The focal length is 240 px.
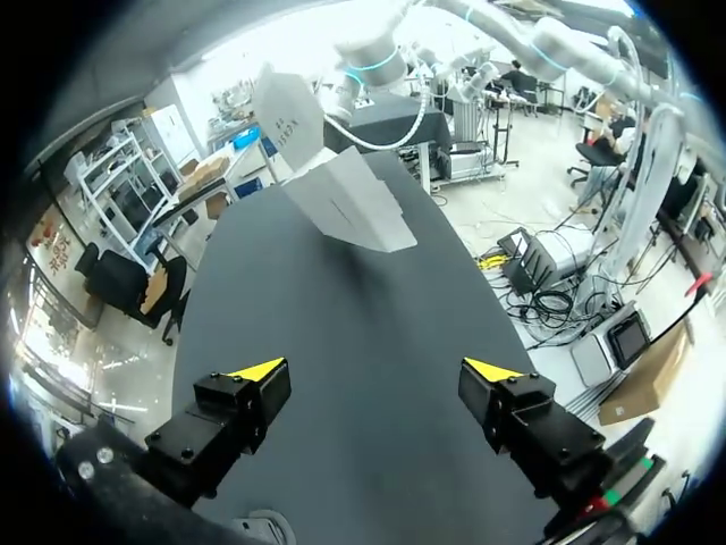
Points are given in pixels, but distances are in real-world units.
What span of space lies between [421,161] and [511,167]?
125.6 centimetres

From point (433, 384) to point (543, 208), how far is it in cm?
193.7

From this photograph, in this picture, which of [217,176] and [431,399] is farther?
[217,176]

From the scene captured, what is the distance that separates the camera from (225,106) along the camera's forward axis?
297.6cm

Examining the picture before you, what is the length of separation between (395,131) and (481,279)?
109.2cm

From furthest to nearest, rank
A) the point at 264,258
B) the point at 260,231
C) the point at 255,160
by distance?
1. the point at 255,160
2. the point at 260,231
3. the point at 264,258

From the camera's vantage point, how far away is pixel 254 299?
1.533ft

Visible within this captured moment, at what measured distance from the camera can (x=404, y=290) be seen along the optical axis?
1.351 ft

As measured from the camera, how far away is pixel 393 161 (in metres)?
0.715

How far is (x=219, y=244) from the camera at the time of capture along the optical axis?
638 mm

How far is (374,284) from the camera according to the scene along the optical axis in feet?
1.412

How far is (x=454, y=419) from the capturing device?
0.886 feet

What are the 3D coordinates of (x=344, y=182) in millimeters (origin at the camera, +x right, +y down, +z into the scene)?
(-30, -102, 230)

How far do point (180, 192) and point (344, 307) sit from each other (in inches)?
60.01

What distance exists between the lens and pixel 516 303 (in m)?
1.008

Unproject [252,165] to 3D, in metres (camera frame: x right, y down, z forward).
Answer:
(-1.904, -1.821, 3.078)

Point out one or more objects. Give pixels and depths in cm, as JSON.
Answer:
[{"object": "box", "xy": [340, 199], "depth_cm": 26.3}]

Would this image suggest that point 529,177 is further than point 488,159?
Yes
